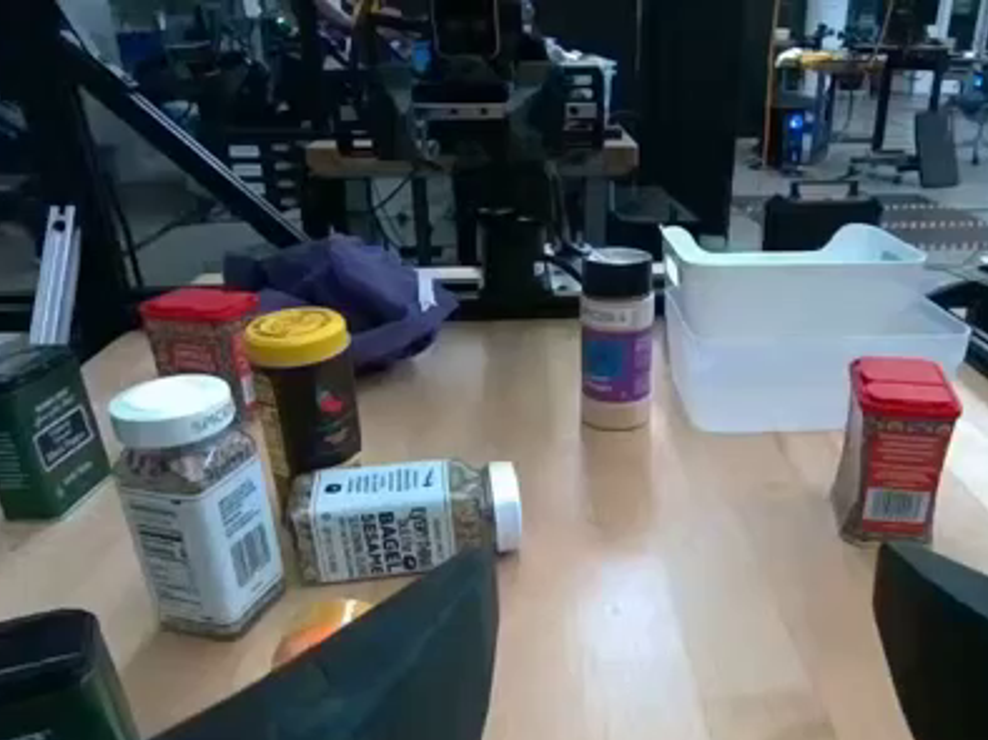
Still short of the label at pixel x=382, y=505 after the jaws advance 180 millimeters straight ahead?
yes
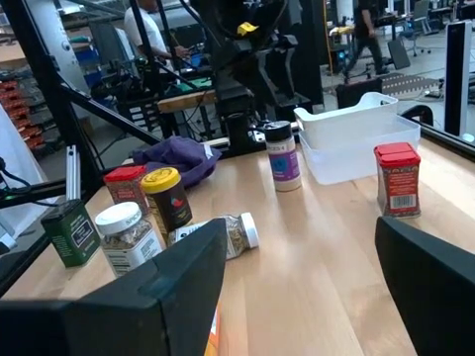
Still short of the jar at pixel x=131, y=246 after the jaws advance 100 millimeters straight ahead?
yes
